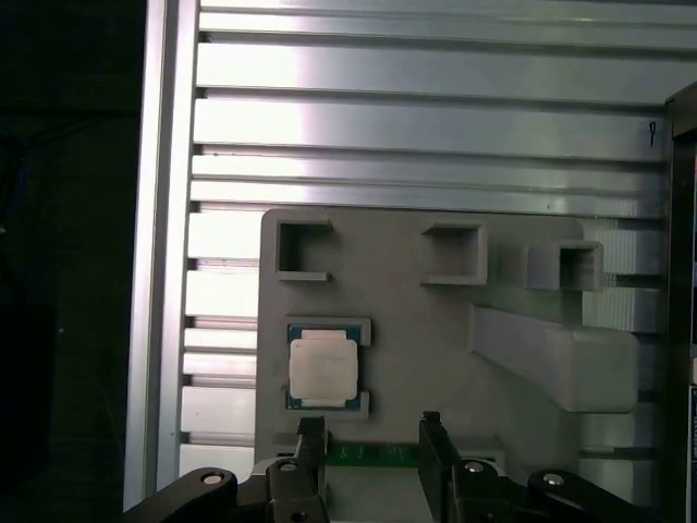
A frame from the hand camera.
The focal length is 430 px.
Tell me if the spot at pixel (657,130) is nearer to the camera than 0.47 meters.
Answer: yes
How far away does the spot at pixel (607,349) sit from the point where this was shot? Report lengths in m.
Answer: Close to 0.151 meters.
depth from camera for the spot at pixel (474,63)
Report lengths in m.
Answer: Approximately 0.301 meters.
distance camera the spot at pixel (546,236)
Report lengths in m.
Answer: The spot at pixel (546,236) sits about 0.293 meters away.
From where this photo was taken, how far away is the spot at pixel (542,204)? Report lengths in m.
Answer: It's roughly 0.299 meters from the lens.
If I drew a straight line from the spot at pixel (542,204) to the spot at pixel (474,63), how long would it be? Report lengths in m.
Answer: Somewhere around 0.110 meters.
Estimate how far from the lens the spot at pixel (343,128) is. Report lengths in m.
Answer: I'd say 0.301 meters.
what is distance of the spot at pixel (62,53) to the camera
Report lengths in m.
Answer: About 1.134 meters.
